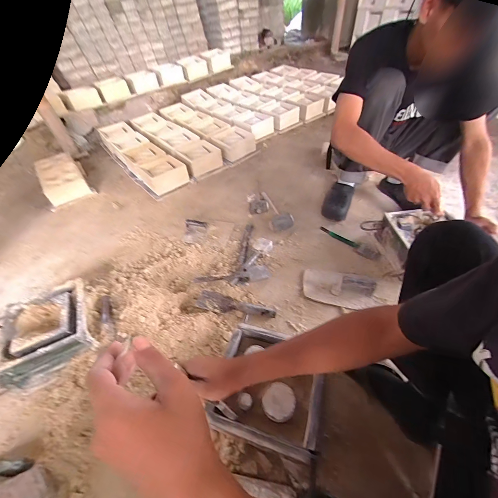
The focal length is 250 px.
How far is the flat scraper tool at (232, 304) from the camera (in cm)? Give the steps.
Edge pixels: (197, 297), (274, 317)
Actual span across the line of sight ≈ 27.2 cm
Span in the image = √((274 - 197)² + (317 - 297)²) = 80 px
Distance = focal length · actual span / span in the image = 250 · 27.2 / 80 = 85.0 cm
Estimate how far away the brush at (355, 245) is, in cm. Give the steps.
Edge pixels: (319, 228), (379, 258)
Actual span across the line of sight ≈ 27.2 cm
Span in the image = √((379 - 319)² + (258 - 228)²) = 67 px
Distance = focal length · actual span / span in the image = 250 · 27.2 / 67 = 101.5 cm
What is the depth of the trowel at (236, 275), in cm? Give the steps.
Edge pixels: (194, 282), (269, 271)
Actual span across the line of sight ≈ 27.8 cm
Span in the image = √((269 - 194)² + (282 - 271)²) = 76 px
Distance = focal length · actual span / span in the image = 250 · 27.8 / 76 = 91.4 cm
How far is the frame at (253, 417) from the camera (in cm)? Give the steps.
Edge pixels: (206, 404), (317, 443)
Actual span across the line of sight ≈ 28.7 cm
Span in the image = √((317 - 206)² + (443 - 404)²) = 118 px
Distance = focal length · actual span / span in the image = 250 · 28.7 / 118 = 60.8 cm
